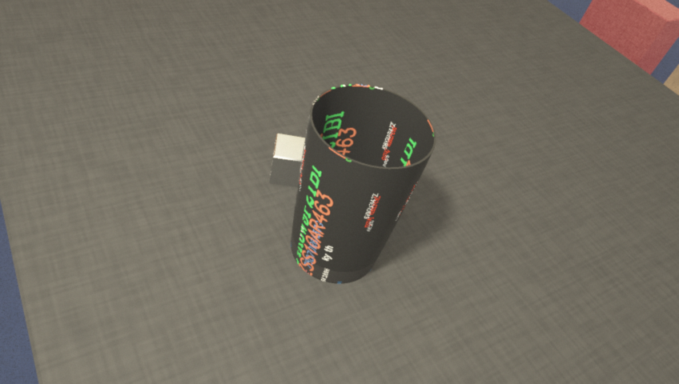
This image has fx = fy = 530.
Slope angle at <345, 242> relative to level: 87°
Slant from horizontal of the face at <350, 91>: 89°
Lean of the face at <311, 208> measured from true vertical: 3°
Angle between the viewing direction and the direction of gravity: 45°
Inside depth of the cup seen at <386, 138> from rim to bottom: 112 mm
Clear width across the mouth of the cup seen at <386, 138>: 71 mm
